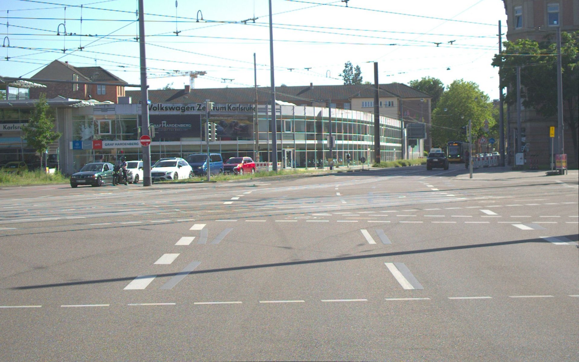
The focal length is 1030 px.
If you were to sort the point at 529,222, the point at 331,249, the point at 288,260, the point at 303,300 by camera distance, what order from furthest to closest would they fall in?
the point at 529,222 → the point at 331,249 → the point at 288,260 → the point at 303,300

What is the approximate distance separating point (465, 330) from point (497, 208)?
17.9 meters

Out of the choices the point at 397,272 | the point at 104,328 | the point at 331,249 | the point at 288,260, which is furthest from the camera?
the point at 331,249

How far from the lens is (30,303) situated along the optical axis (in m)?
11.3

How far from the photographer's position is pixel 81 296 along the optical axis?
11818 mm

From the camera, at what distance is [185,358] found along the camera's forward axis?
801 cm

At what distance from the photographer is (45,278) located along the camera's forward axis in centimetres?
1357

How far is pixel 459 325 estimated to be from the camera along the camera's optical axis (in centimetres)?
979

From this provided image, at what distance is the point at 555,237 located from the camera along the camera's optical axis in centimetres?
1925

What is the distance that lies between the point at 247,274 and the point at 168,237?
594 cm

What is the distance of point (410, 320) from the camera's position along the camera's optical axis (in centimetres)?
996

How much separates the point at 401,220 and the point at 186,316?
1347 cm

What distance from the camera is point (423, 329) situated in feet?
30.9

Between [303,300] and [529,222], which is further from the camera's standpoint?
[529,222]

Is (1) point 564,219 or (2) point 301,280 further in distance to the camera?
(1) point 564,219

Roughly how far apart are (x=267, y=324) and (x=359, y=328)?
0.90 metres

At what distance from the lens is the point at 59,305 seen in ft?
36.3

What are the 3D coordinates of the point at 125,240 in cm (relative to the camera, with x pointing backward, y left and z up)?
(-1893, 297, -115)

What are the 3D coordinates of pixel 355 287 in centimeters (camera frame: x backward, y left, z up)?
(-1242, -81, -132)

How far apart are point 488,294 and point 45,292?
517 cm

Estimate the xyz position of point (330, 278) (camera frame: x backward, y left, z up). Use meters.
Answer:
(-13.45, -0.55, -1.31)

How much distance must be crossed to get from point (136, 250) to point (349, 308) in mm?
7276
